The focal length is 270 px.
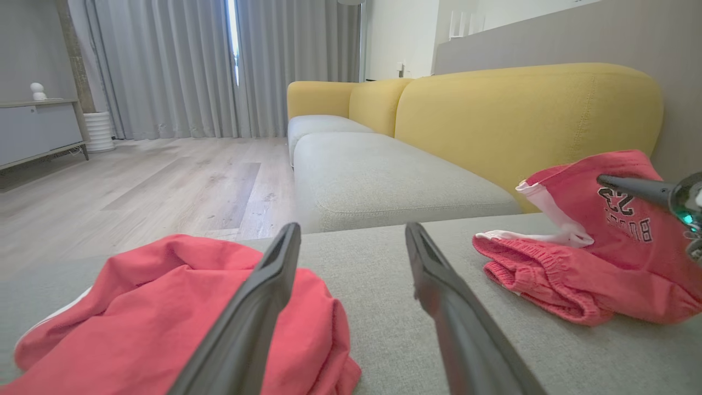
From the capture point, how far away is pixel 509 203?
2.292 feet

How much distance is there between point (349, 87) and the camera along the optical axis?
100.98 inches

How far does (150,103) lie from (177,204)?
7.819ft

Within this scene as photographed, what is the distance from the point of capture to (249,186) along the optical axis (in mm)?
1672

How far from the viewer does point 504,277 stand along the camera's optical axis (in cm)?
27.7

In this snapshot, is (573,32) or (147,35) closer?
(573,32)

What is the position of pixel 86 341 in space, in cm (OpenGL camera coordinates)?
(-16.2, -8.1, -15.6)

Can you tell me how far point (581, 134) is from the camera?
1.998 feet

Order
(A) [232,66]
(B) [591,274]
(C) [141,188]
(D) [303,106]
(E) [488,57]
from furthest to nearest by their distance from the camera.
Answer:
1. (A) [232,66]
2. (D) [303,106]
3. (C) [141,188]
4. (E) [488,57]
5. (B) [591,274]

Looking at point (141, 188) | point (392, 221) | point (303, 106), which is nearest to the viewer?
point (392, 221)

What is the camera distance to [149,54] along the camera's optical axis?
2777 mm

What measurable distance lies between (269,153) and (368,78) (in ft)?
4.58

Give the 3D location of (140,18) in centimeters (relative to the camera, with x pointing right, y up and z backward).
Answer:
(-217.3, 198.2, -263.5)

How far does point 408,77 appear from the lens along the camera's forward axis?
80.14 inches

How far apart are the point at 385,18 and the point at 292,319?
2.88m

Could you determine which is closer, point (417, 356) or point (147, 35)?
point (417, 356)

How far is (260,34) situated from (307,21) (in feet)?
1.82

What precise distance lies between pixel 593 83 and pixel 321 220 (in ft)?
2.28

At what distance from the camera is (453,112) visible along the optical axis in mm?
1042

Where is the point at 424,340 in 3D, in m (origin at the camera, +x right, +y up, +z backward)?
(0.062, -0.109, -0.223)

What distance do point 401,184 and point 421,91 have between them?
840 millimetres

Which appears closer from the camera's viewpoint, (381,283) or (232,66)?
(381,283)

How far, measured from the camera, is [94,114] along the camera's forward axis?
7.403 ft
